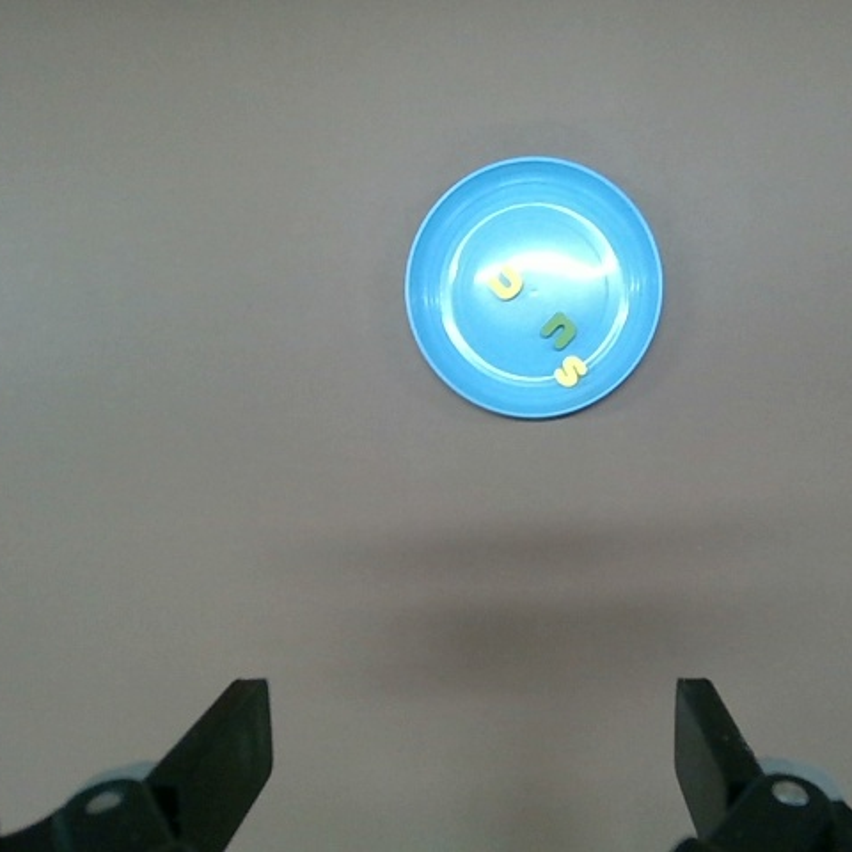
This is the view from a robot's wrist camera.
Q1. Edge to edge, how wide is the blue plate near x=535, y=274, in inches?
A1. 7.8

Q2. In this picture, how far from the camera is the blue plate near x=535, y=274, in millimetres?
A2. 544

